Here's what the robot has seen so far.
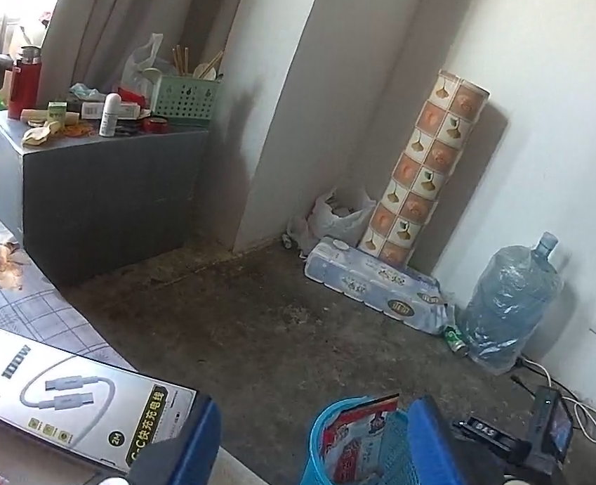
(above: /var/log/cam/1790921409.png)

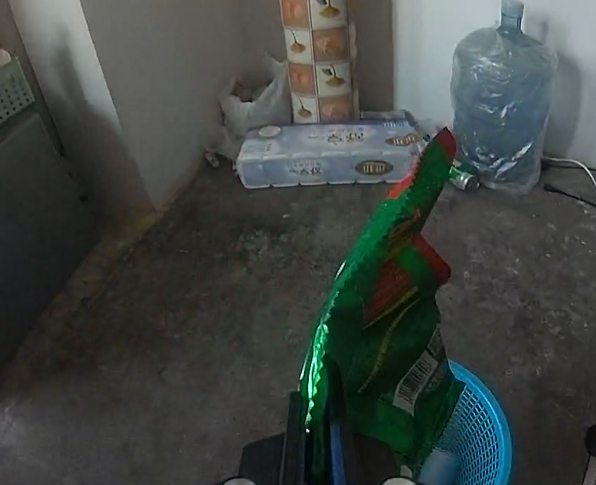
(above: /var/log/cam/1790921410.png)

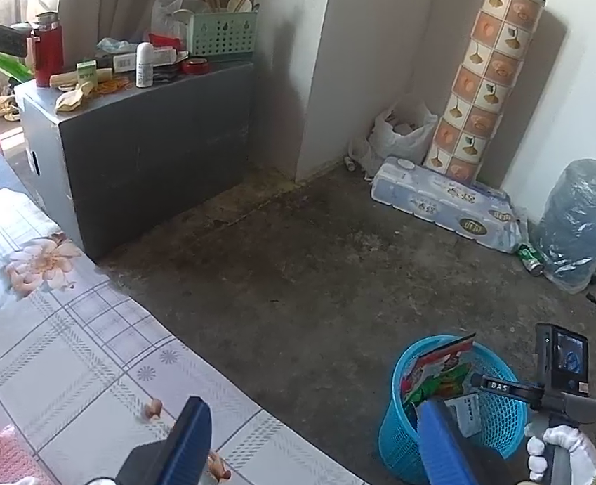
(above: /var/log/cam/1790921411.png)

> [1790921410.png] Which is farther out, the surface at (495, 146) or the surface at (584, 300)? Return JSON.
{"value": "surface at (495, 146)"}
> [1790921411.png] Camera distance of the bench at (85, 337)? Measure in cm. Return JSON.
{"value_cm": 33}
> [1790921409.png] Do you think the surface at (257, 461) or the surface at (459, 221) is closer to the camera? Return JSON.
{"value": "surface at (257, 461)"}
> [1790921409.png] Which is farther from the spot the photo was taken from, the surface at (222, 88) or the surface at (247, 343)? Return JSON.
{"value": "surface at (222, 88)"}
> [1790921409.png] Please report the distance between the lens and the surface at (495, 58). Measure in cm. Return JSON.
{"value_cm": 135}
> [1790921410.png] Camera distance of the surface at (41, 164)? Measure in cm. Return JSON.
{"value_cm": 84}
